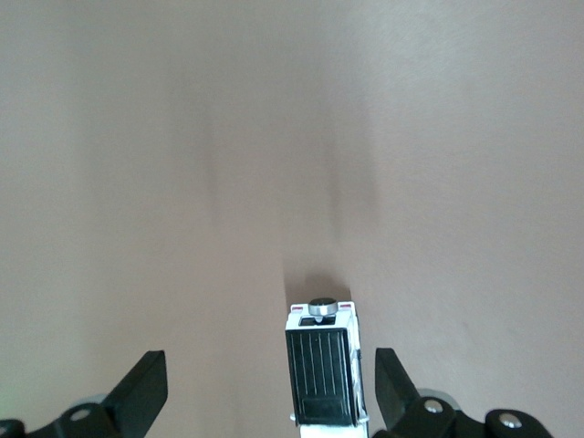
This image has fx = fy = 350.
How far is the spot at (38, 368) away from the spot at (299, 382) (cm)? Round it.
28
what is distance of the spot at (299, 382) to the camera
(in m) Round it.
0.22
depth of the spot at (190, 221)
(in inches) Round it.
12
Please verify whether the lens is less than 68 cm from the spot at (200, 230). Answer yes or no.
Yes.
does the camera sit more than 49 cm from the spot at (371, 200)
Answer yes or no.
No.
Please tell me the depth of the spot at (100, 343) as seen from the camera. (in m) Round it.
0.32
